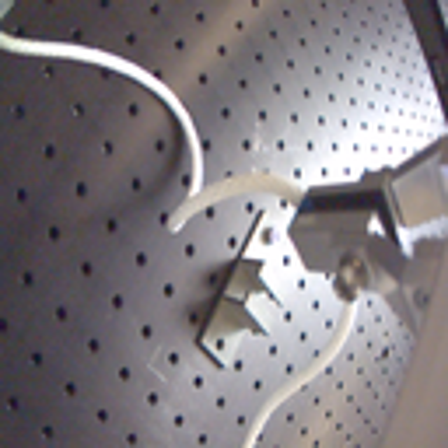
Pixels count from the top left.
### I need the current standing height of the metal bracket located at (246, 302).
The metal bracket located at (246, 302) stands 29 mm high.

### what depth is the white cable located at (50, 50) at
The z-distance from the camera to the white cable located at (50, 50) is 180 mm.

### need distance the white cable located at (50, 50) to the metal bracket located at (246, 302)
Measured point to point, the white cable located at (50, 50) and the metal bracket located at (246, 302) are 165 mm apart.

